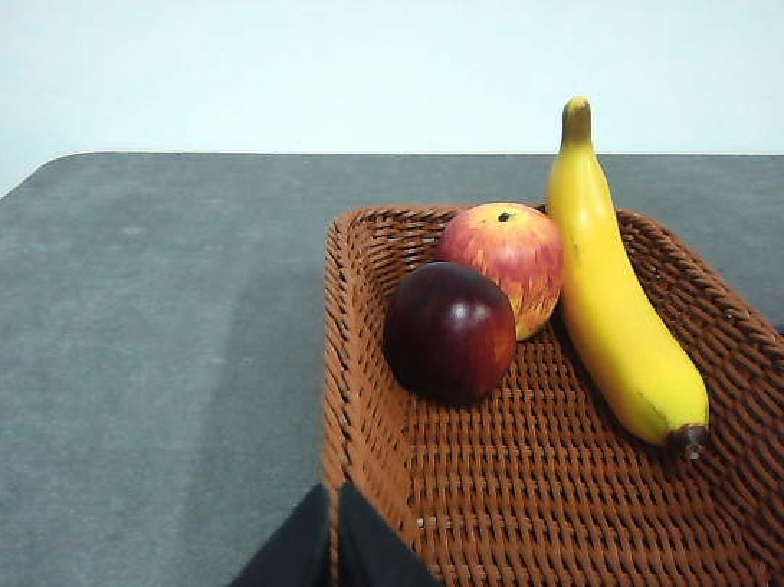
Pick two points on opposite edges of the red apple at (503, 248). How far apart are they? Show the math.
Real span ≈ 6.8 cm
Opposite edges: (465, 210), (556, 300)
Span in the image = √((556 − 465)² + (300 − 210)²) = 128 px
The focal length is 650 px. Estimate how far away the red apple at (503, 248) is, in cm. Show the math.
Depth = focal length × real span ÷ span in the image = 650 × 6.8 ÷ 128 = 34.5 cm
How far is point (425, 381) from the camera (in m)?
0.312
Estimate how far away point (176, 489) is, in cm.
28.5
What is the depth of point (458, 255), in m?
0.343
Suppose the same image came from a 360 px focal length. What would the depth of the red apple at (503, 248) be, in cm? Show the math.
Depth = focal length × real span ÷ span in the image = 360 × 6.8 ÷ 128 = 19.1 cm
